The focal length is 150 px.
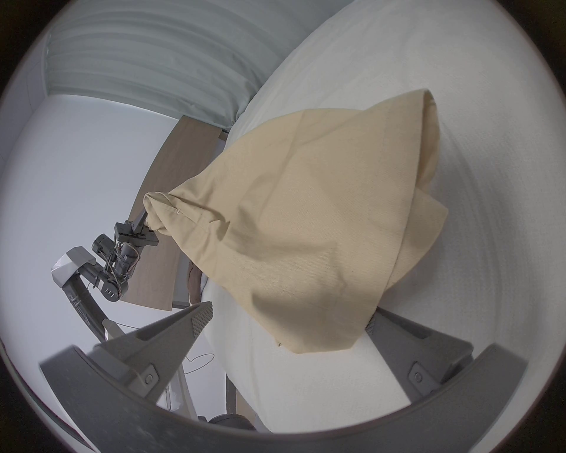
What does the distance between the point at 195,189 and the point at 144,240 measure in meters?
0.209

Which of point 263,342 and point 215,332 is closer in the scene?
point 263,342

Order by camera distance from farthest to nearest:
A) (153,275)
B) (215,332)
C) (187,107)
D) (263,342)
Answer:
(187,107) > (153,275) > (215,332) > (263,342)

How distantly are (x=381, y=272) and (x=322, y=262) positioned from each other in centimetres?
3.3

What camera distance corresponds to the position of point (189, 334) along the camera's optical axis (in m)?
0.063

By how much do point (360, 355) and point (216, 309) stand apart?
0.365m

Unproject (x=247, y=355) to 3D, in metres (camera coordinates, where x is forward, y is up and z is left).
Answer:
(0.188, -0.197, 0.054)

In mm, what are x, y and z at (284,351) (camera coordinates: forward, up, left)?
(136, -134, -2)

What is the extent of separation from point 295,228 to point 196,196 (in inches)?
8.01

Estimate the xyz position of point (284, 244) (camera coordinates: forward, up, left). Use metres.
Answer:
(0.108, -0.012, -0.001)

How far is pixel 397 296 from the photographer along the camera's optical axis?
0.077 m

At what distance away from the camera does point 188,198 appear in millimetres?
230

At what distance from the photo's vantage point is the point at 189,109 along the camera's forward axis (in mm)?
988

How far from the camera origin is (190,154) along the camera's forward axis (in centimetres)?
101.3

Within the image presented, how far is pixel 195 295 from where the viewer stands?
50.9 cm

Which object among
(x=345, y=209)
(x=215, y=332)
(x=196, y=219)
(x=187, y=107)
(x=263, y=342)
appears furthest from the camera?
(x=187, y=107)

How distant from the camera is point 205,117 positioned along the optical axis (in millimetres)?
1075

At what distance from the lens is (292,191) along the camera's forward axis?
10.5 centimetres

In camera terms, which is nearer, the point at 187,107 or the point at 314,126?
the point at 314,126

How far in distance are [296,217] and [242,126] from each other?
0.880 metres

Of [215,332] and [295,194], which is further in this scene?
[215,332]

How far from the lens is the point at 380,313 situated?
65 millimetres

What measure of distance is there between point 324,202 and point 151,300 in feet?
3.605
